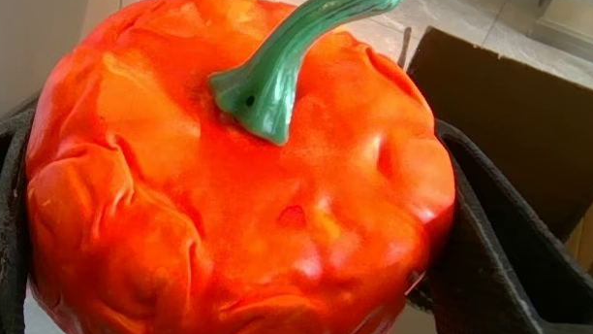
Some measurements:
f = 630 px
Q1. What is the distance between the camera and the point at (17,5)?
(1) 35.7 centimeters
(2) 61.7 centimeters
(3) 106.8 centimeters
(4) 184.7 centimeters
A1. (3)

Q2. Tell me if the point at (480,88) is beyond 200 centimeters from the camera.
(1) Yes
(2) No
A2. (2)

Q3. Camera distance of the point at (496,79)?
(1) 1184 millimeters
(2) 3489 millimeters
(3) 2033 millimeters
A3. (1)

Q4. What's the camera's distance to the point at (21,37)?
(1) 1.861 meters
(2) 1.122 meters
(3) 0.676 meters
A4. (2)

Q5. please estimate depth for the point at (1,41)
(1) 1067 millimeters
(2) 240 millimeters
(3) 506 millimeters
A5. (1)

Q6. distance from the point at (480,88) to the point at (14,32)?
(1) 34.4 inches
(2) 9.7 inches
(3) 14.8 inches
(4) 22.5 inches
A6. (1)

